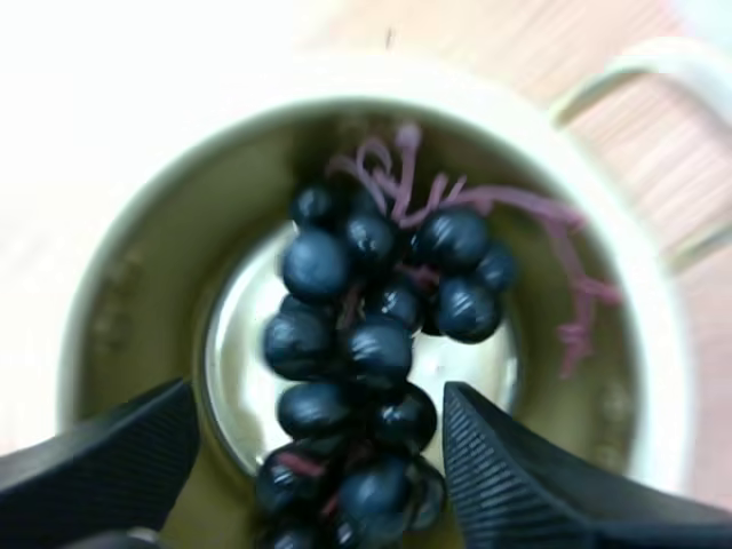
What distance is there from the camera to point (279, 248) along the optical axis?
182 mm

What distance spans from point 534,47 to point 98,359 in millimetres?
211

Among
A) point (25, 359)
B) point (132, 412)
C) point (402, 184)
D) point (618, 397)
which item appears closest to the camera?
point (132, 412)

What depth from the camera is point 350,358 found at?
0.388 feet

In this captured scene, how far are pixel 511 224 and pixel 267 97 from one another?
8.3cm

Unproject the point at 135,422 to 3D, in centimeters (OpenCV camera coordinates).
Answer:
(-4.7, 2.9, 8.8)

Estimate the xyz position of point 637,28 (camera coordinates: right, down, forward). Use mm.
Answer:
(121, -113, 198)

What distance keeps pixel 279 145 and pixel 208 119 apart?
0.078 feet

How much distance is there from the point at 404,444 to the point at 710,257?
16.0 centimetres

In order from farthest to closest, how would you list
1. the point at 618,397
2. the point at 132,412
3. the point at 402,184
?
the point at 402,184 → the point at 618,397 → the point at 132,412

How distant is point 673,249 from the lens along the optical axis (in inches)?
7.37

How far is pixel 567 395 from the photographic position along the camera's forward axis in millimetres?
142

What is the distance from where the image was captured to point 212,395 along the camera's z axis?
0.575ft

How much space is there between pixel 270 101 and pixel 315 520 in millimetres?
119

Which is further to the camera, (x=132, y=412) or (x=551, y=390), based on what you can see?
(x=551, y=390)

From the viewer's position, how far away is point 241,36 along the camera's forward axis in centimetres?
19.9

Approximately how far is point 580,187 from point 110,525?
0.431 ft

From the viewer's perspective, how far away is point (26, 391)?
0.181 meters

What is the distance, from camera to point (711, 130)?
0.633 feet

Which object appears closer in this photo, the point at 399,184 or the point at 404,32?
the point at 399,184

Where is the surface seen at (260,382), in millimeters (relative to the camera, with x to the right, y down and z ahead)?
(-44, 42, 178)

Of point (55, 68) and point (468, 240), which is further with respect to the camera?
point (55, 68)

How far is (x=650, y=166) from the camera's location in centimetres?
19.1
